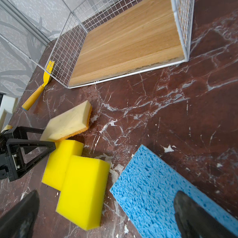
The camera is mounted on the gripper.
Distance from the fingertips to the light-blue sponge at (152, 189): 3.5 in.
